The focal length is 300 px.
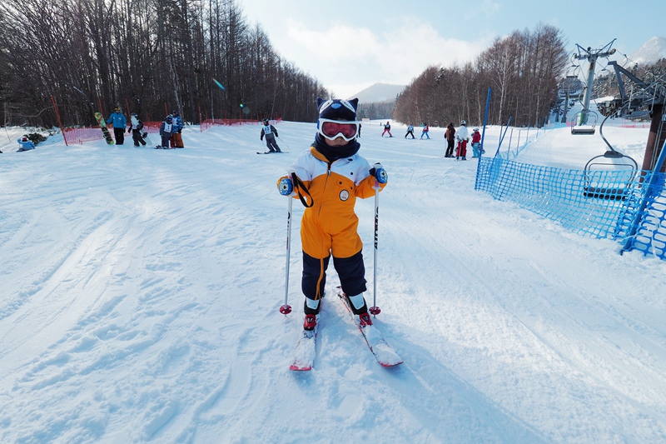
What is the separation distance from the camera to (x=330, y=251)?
2.69 m

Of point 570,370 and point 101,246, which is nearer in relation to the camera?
point 570,370

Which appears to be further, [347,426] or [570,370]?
[570,370]

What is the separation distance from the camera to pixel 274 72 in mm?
51219

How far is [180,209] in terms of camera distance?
5707 mm

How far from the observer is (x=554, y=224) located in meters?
5.14

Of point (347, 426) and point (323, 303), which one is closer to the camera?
point (347, 426)

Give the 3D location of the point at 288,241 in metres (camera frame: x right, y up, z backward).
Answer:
(-0.41, -0.19, -2.79)

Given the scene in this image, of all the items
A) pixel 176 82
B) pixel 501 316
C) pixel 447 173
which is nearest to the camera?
pixel 501 316

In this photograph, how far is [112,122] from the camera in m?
13.5

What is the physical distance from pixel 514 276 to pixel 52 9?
27.9 m

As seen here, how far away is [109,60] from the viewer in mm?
22141

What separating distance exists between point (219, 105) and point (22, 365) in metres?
39.5

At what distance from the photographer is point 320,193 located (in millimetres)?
2482

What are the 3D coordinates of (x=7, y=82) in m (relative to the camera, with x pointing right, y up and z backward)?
(-22.38, 9.55, -20.67)

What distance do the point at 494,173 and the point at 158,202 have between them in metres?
8.35

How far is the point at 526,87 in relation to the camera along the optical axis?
42688 millimetres

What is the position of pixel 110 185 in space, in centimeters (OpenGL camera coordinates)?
(-536, 88, -724)

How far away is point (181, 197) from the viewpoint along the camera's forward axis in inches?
257

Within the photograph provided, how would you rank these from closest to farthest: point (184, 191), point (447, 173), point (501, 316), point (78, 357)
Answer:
point (78, 357) → point (501, 316) → point (184, 191) → point (447, 173)

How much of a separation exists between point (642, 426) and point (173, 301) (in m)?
3.52

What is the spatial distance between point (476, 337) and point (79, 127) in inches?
874

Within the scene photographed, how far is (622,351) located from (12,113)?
3526 cm
